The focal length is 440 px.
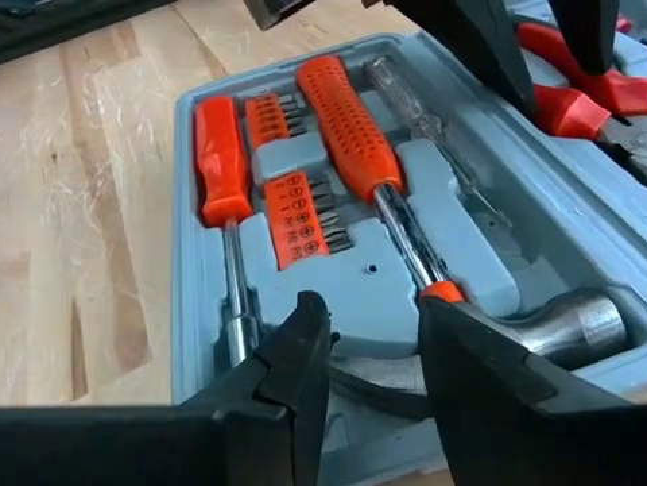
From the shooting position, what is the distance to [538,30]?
0.555 ft

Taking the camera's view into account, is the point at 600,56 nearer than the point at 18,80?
Yes

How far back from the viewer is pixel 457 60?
0.176 meters

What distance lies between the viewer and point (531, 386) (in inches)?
2.47

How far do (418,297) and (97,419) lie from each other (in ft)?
0.304

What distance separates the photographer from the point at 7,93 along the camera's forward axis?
0.258 metres

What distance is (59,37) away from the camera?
0.970 feet

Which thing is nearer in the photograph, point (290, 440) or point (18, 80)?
point (290, 440)

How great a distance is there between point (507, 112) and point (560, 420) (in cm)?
12.4

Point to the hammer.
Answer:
(569, 324)

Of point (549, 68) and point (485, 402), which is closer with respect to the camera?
point (485, 402)

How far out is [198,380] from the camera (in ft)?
0.376

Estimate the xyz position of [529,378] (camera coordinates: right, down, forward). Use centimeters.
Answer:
(3.1, 2.1, 6.5)

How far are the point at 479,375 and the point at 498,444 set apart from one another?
11 millimetres

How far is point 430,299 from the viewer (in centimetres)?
10.3

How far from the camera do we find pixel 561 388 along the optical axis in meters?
0.062

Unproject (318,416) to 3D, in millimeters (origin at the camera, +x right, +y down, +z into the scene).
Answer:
(-1, 32, 81)

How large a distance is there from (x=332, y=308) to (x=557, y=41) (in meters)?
0.135
